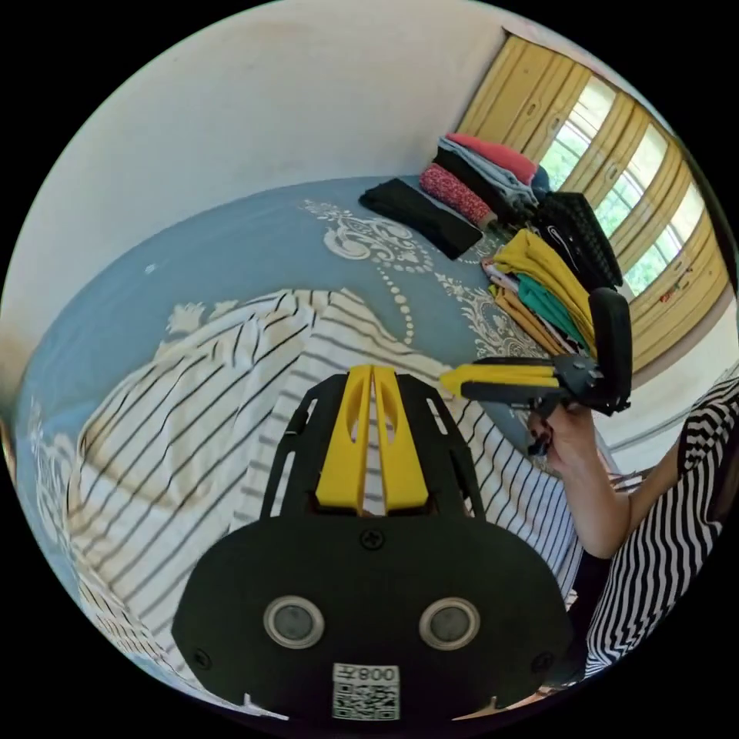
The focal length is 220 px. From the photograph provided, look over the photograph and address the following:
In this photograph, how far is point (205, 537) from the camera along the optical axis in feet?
0.481

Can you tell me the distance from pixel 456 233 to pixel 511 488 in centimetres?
67.5

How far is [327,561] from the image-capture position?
0.042 meters

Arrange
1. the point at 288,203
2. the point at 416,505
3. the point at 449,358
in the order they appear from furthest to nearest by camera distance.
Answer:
the point at 288,203
the point at 449,358
the point at 416,505

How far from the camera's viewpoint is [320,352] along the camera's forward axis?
262 mm

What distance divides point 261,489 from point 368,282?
1.170ft

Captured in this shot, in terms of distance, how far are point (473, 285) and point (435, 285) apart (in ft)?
0.429

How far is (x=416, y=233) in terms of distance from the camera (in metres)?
0.521

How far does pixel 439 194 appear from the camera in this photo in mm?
730

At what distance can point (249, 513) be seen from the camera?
0.176m

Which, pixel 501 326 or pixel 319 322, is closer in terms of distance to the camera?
pixel 319 322

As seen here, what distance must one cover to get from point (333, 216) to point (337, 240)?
121mm

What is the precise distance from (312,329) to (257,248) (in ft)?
0.777

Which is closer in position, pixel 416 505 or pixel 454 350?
pixel 416 505

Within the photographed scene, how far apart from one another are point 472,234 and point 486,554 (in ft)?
2.789

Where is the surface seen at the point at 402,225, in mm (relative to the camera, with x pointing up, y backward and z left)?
(432, -521, -87)

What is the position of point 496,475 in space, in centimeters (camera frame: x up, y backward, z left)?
(-14.3, -27.0, -18.3)

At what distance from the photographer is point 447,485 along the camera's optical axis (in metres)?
0.065

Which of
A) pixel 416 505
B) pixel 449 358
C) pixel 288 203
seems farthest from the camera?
pixel 288 203

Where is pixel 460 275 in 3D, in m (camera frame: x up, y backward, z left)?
(0.256, -0.480, -0.221)

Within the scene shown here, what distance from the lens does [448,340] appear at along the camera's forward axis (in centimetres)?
36.1

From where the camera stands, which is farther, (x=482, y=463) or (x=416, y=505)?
(x=482, y=463)

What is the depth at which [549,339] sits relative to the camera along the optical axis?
439 mm
